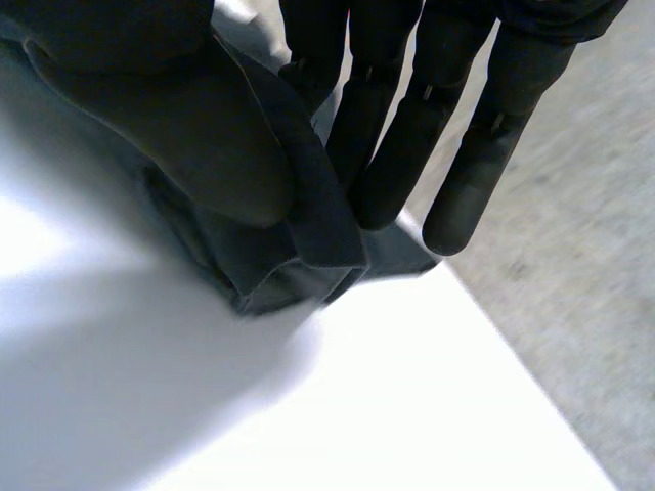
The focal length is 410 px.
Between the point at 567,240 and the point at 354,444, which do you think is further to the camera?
the point at 567,240

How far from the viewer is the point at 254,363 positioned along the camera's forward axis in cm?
18.0

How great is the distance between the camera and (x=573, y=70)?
19.73 inches

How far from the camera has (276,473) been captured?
152mm

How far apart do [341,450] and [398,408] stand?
0.066 m

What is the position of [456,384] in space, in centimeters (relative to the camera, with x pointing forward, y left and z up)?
(32.3, -10.7, -11.4)

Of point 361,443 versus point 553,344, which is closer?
point 361,443

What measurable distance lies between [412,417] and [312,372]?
0.267 feet

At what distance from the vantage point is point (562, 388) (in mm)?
508

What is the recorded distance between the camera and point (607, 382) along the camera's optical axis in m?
0.484

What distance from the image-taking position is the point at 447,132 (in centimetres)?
58.2

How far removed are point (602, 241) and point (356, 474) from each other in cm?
45.9

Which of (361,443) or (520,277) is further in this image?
(520,277)

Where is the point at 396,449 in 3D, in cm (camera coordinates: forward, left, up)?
(21.2, -3.8, -11.0)

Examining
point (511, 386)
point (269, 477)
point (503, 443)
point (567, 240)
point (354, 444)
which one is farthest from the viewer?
point (567, 240)

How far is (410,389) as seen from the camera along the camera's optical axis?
10.36 inches

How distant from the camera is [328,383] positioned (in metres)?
0.207

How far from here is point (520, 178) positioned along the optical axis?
53.3 cm

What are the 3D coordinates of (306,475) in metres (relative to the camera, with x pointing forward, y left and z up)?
(0.161, 0.007, -0.094)

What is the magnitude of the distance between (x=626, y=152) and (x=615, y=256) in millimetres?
124

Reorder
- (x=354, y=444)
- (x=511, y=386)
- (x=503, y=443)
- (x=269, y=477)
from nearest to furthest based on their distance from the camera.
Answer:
(x=269, y=477), (x=354, y=444), (x=503, y=443), (x=511, y=386)

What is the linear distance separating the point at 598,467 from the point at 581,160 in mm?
371

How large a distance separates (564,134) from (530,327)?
0.827 ft
